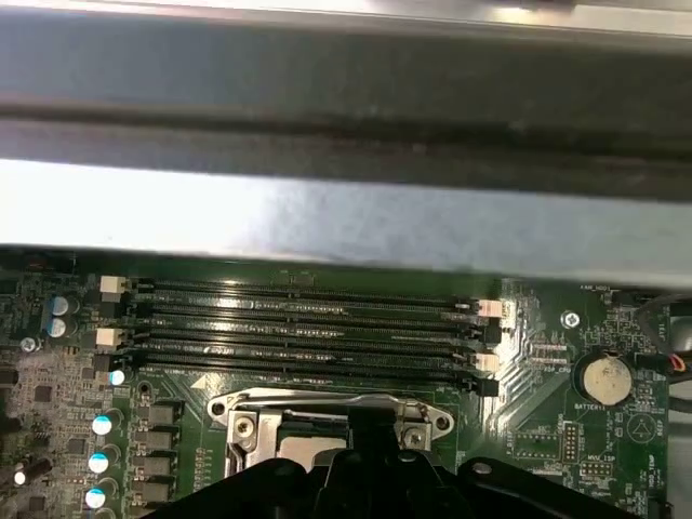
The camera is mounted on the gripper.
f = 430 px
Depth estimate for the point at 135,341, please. 17.3cm
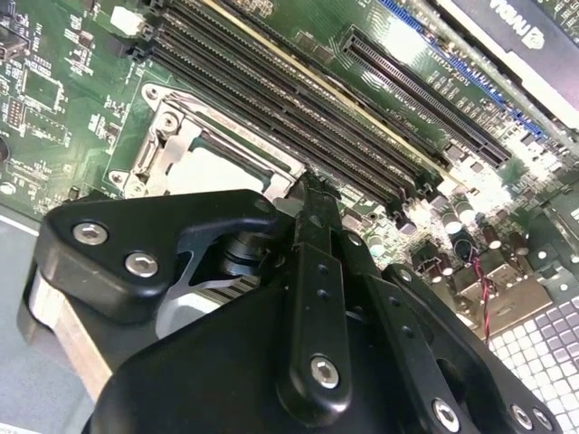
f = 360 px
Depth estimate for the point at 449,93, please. 15.1cm
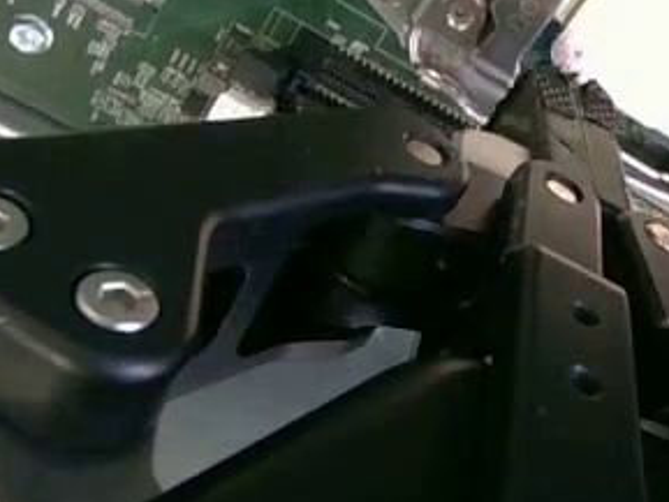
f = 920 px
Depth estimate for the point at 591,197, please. 11.8cm
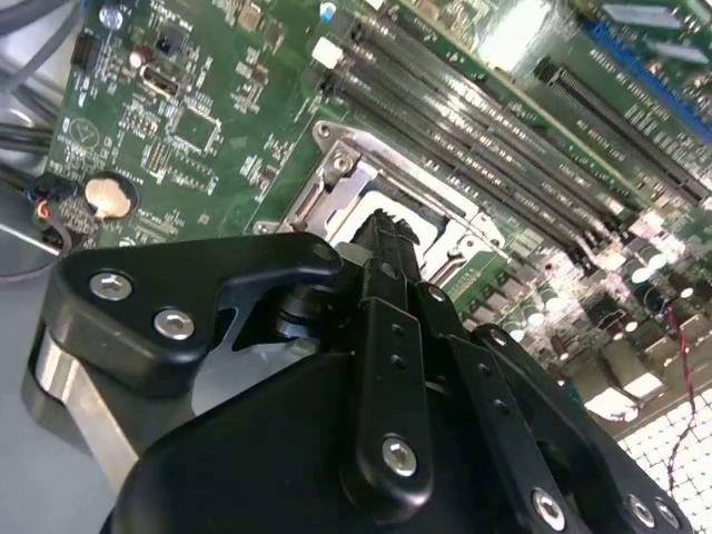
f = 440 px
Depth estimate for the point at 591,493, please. 8.3cm
